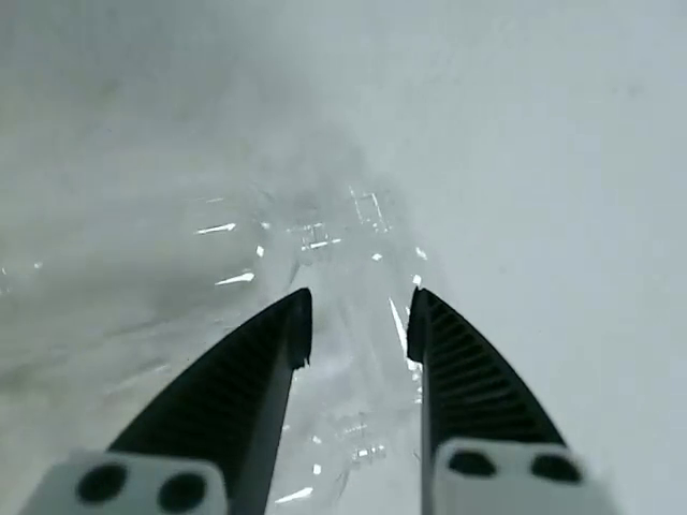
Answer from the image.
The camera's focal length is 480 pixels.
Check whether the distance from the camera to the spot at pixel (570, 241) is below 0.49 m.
Yes

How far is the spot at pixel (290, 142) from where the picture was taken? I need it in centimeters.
About 19.4 cm

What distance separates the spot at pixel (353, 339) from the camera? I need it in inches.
About 8.2 in

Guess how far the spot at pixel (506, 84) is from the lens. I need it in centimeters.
About 21.4 cm

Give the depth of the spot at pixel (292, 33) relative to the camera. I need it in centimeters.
About 19.1 cm

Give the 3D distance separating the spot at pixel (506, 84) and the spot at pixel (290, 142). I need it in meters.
About 0.100 m

